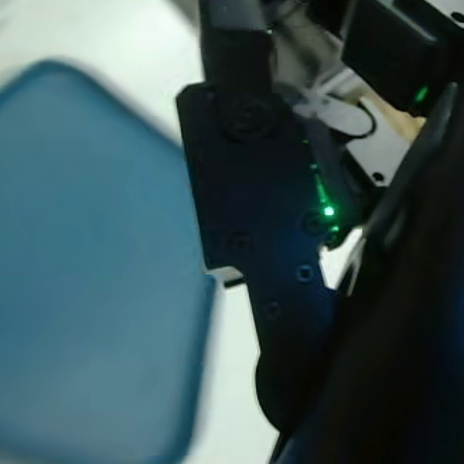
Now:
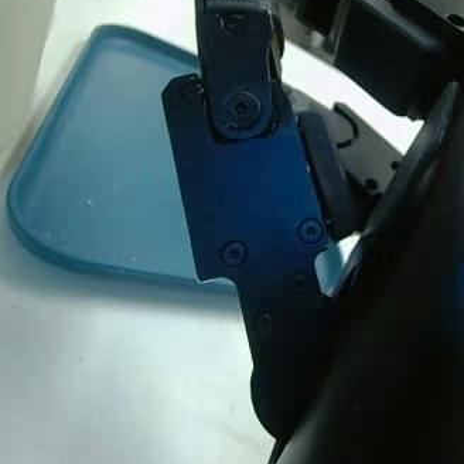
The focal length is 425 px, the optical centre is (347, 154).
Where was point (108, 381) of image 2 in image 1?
out of view
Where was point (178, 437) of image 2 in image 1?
out of view
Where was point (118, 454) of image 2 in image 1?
out of view
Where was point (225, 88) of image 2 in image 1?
on the gripper
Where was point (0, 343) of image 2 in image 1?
out of view
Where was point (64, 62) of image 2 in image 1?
out of view
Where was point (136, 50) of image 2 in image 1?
[73, 93]
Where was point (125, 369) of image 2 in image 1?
out of view
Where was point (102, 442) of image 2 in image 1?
out of view
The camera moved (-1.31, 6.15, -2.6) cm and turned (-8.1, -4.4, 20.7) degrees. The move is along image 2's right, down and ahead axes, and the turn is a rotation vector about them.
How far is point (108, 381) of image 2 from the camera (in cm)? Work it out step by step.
Match in image 1: out of view, so can't triangulate
Depth ≈ 15.0 cm
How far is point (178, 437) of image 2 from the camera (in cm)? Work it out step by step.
Match in image 1: out of view, so can't triangulate
Depth ≈ 14.9 cm
